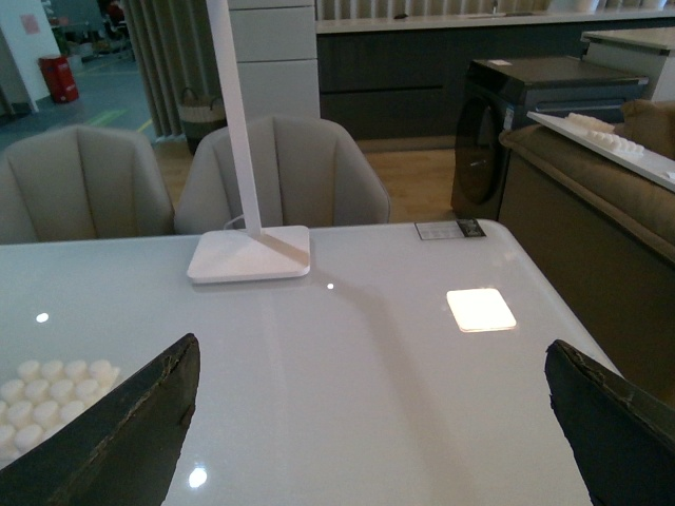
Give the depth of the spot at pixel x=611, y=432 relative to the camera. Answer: 0.078 m
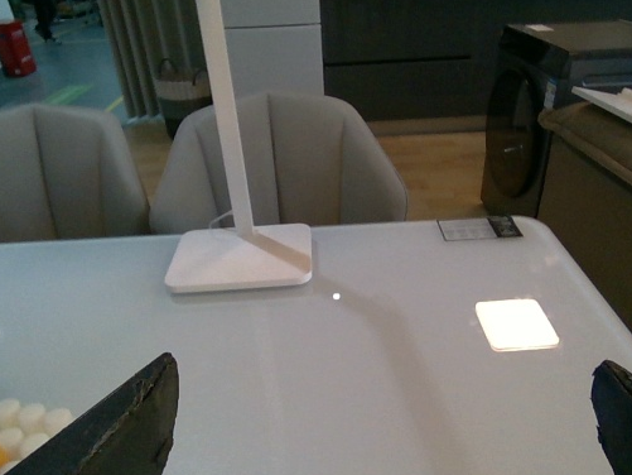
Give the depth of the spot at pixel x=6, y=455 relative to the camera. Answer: 0.483 m
